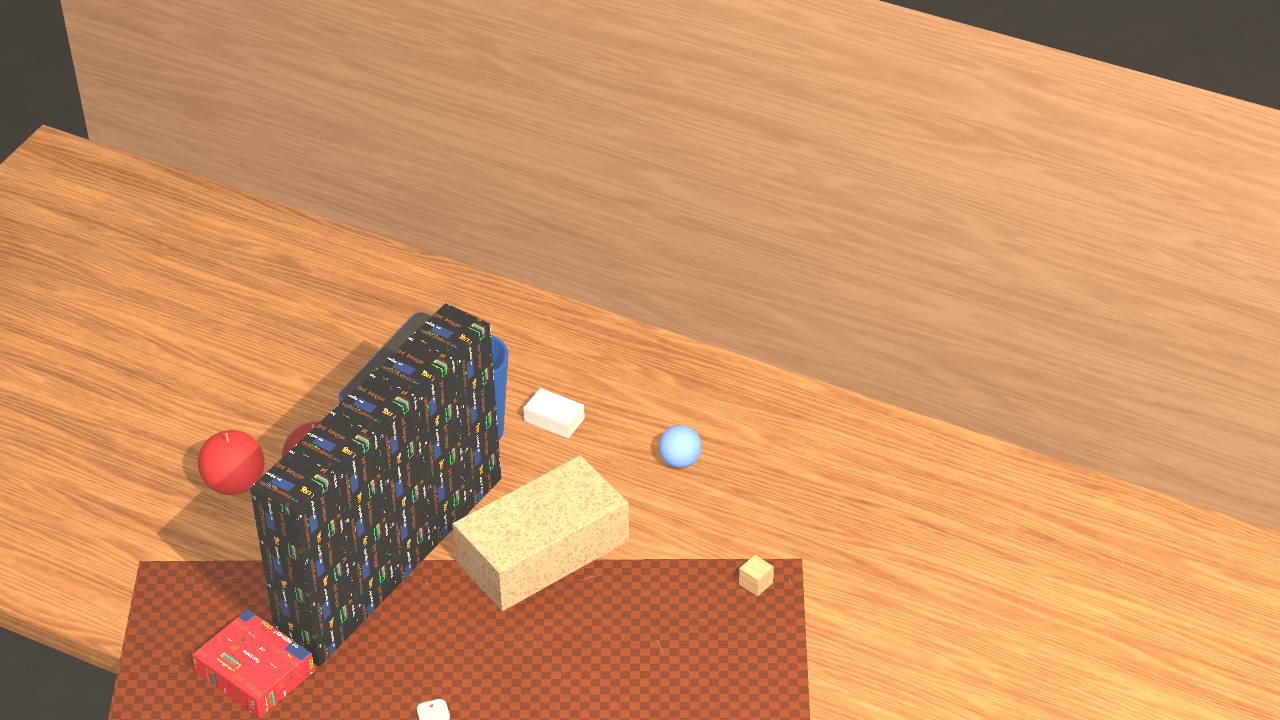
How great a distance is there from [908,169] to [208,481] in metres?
0.751

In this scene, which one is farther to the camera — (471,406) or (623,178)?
(623,178)

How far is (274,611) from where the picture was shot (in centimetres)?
237.8

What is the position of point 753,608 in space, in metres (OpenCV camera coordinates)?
(0.107, 0.234, 2.437)

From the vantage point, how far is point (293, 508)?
2.248 metres

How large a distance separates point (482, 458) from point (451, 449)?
0.223 feet

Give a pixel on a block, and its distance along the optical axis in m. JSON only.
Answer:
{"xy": [756, 575], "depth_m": 2.436}

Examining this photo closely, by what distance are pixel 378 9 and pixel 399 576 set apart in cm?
64.1

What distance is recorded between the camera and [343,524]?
232.7 centimetres

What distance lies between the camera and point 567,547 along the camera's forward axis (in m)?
2.444

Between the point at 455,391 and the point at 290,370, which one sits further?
the point at 290,370

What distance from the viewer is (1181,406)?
8.428 ft

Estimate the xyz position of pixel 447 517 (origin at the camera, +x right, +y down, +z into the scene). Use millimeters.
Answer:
(-186, 152, 2496)

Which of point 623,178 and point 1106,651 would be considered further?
point 623,178

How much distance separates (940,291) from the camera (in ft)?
8.594

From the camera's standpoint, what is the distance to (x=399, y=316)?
8.987 feet

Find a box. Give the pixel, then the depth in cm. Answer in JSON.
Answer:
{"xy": [379, 482], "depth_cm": 235.4}

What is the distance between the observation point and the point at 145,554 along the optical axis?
2.498 metres

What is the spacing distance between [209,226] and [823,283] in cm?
68.8
